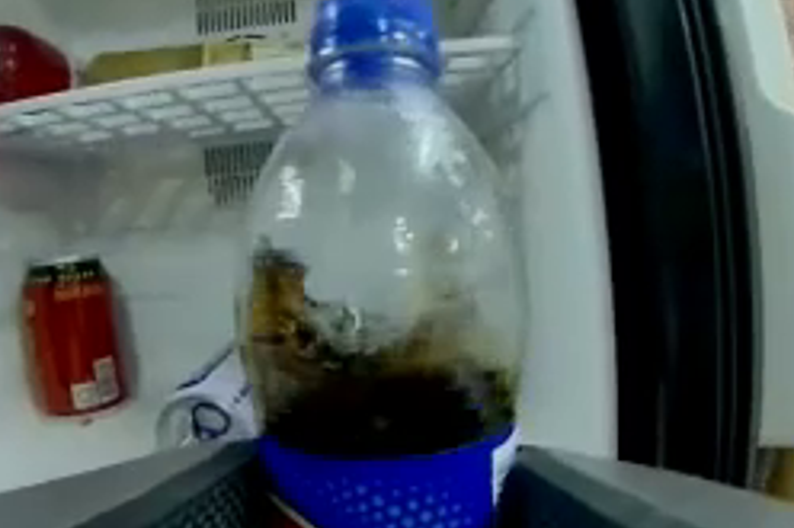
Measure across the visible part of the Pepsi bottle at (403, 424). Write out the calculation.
True span: about 4.7 cm
Edges: (260, 424), (517, 424)
Apparent span = 517 - 260 = 257 px
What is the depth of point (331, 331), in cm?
7.8
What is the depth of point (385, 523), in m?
0.074
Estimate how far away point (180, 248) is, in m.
0.395
